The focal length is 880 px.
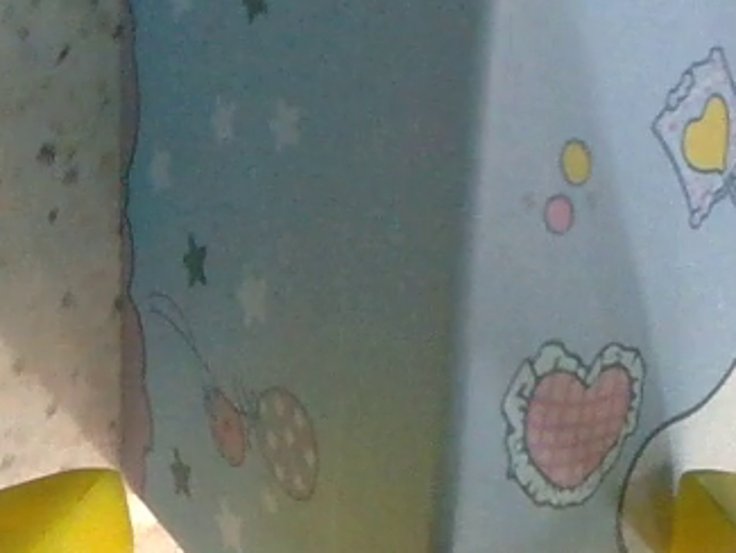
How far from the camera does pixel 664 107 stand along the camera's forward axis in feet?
0.235

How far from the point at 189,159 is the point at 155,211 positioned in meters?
0.013

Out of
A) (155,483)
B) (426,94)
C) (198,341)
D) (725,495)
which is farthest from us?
(155,483)

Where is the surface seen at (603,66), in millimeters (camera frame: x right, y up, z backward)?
(18, 16, -66)

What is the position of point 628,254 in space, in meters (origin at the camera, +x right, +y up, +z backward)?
(0.022, 0.002, -0.074)

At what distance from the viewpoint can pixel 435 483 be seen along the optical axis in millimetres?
72

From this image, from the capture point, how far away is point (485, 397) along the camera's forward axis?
0.071 m

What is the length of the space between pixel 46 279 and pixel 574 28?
0.087 meters

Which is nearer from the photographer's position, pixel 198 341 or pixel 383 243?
pixel 383 243

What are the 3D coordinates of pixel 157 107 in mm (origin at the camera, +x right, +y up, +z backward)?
(-25, 20, -104)

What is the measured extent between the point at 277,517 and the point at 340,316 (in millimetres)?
29

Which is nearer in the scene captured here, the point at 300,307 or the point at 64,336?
the point at 300,307

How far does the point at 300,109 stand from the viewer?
3.05 inches

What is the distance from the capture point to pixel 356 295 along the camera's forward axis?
0.075 meters

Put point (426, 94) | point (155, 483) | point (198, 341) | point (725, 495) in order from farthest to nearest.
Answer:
point (155, 483) → point (198, 341) → point (725, 495) → point (426, 94)

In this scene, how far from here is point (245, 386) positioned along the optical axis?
0.315 feet

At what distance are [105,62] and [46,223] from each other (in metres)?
0.023

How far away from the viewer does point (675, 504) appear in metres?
0.093

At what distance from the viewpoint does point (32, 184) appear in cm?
11.8

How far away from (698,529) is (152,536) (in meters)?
0.090

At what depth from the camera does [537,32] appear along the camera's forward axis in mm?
61

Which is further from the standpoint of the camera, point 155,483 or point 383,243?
point 155,483
